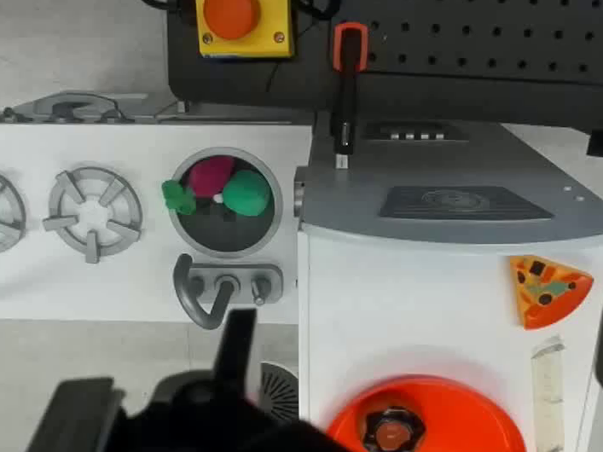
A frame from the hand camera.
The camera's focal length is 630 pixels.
Tell me the distance from the viewpoint to the toy pizza slice at (552, 285).
(a) 48.7 cm (b) 25.1 cm (c) 6.7 cm (d) 13.0 cm

a

narrower than 10 cm, the toy pizza slice at (552, 285)?
(a) No (b) Yes

b

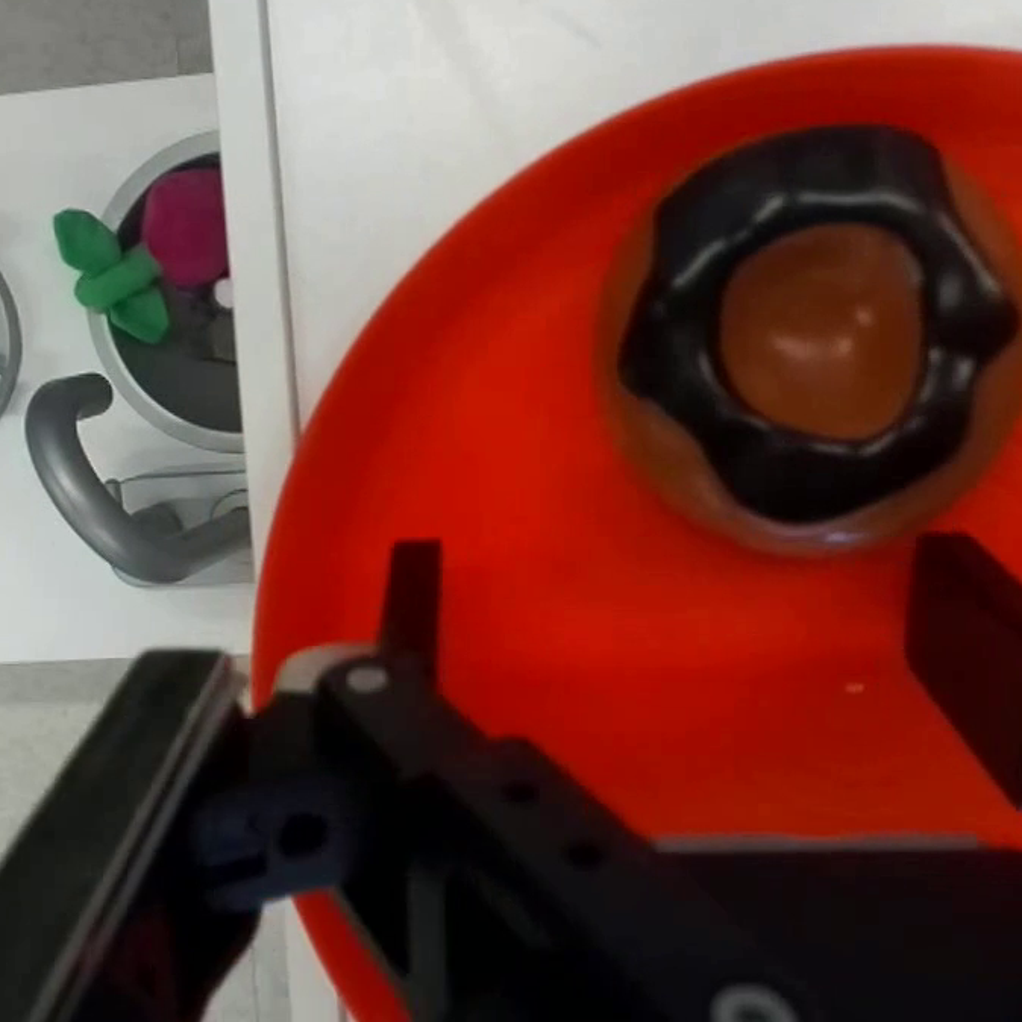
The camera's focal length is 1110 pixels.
Tell me the distance from the viewpoint to the chocolate-glazed toy donut at (818, 314).
(a) 14.6 cm (b) 8.0 cm

a

narrower than 10 cm, the chocolate-glazed toy donut at (818, 314)?
(a) Yes (b) No

a

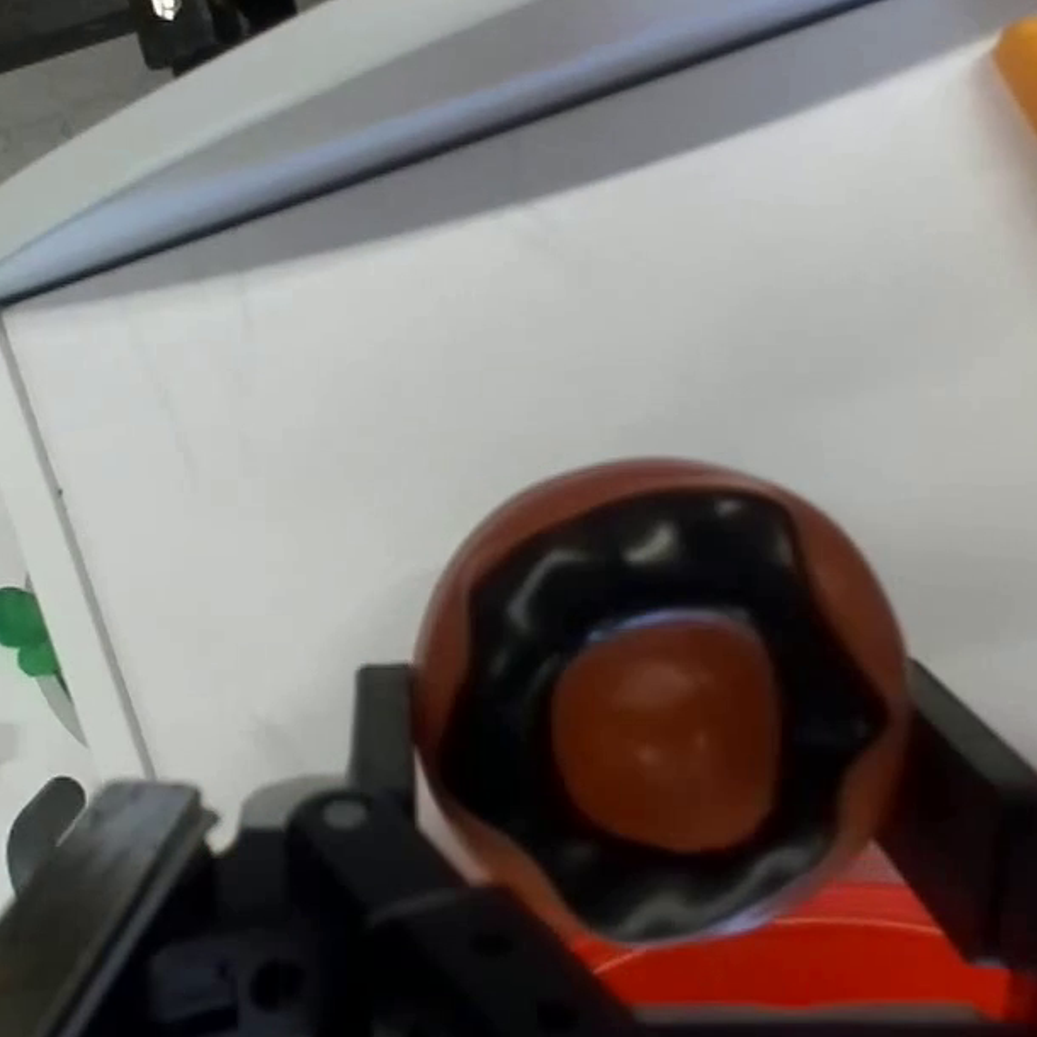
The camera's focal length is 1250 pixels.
Tell me the distance from the viewpoint to the chocolate-glazed toy donut at (658, 655).
(a) 14.2 cm (b) 29.2 cm

a

